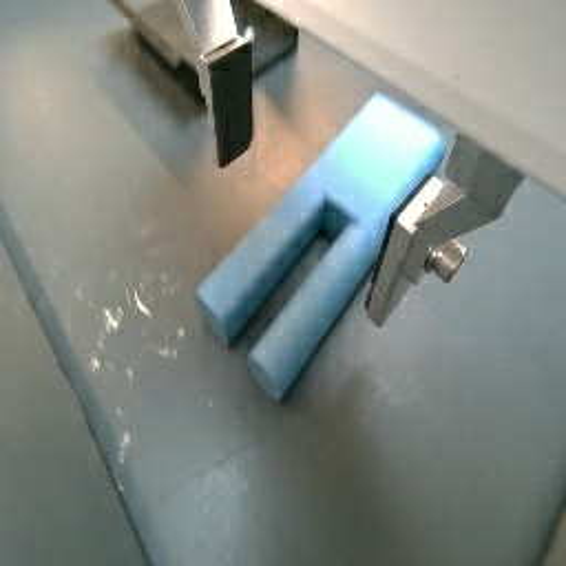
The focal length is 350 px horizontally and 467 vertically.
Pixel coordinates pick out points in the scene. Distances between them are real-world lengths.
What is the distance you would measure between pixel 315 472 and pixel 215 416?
0.046 m

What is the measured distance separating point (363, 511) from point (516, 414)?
0.077 meters

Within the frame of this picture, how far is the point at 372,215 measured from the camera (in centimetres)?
17.5

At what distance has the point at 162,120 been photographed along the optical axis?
23.9cm

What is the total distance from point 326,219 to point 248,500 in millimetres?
111

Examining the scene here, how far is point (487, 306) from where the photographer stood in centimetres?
17.5

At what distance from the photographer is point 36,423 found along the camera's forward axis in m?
0.130

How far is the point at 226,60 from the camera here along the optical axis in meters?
0.139

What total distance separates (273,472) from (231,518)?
21mm

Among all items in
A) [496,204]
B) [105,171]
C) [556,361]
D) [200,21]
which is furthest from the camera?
[105,171]

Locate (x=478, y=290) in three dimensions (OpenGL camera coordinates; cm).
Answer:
(10.6, -0.2, -17.9)

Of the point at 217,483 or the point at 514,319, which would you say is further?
the point at 514,319

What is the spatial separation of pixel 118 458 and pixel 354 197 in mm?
144

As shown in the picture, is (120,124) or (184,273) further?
(120,124)

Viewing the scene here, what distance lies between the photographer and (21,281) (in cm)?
17.0

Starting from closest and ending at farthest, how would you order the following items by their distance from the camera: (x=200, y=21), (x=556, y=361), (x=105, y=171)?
(x=200, y=21) < (x=556, y=361) < (x=105, y=171)

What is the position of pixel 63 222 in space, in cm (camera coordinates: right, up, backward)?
(-12.4, 2.8, -20.0)

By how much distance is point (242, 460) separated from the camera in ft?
0.473

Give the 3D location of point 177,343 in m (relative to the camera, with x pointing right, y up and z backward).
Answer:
(-0.048, -0.021, -0.167)

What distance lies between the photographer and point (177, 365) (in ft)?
0.532

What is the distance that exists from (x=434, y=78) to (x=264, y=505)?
124 mm

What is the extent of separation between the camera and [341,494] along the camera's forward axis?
139 mm

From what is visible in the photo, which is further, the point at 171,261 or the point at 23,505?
the point at 171,261
